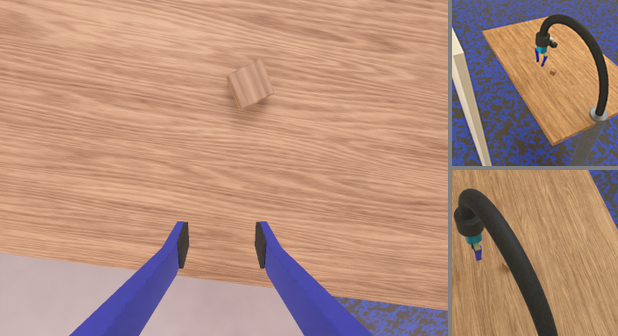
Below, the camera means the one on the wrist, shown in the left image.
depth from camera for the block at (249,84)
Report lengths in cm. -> ~15.0 cm.
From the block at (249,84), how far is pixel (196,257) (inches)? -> ~8.0 in.
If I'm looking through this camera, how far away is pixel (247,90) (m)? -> ~0.152 m.
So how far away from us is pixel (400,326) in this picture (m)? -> ~1.447 m.
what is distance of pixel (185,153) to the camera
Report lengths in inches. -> ~7.7 in.
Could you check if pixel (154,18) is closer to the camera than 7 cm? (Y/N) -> N.
